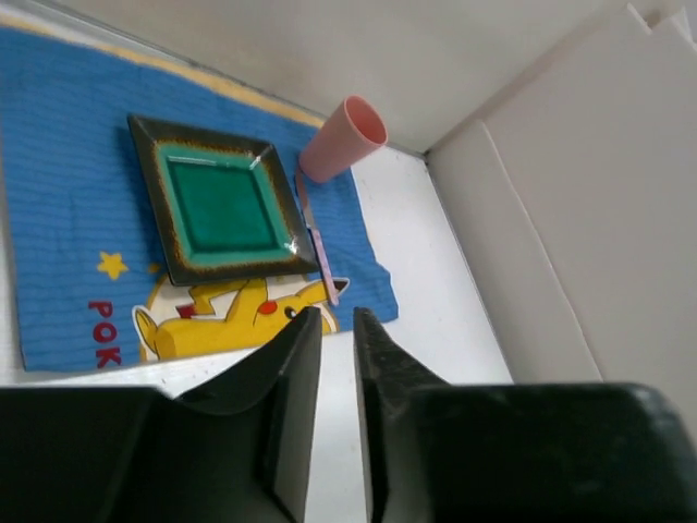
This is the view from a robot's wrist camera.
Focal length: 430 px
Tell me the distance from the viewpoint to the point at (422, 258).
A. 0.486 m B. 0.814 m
B
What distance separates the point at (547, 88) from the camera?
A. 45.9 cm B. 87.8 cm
B
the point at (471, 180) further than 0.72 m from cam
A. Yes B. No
A
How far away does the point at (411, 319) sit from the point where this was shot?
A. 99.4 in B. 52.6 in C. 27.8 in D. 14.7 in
C
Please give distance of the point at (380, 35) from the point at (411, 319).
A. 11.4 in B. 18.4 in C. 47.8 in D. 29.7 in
B
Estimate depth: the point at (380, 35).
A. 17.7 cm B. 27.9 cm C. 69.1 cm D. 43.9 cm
C
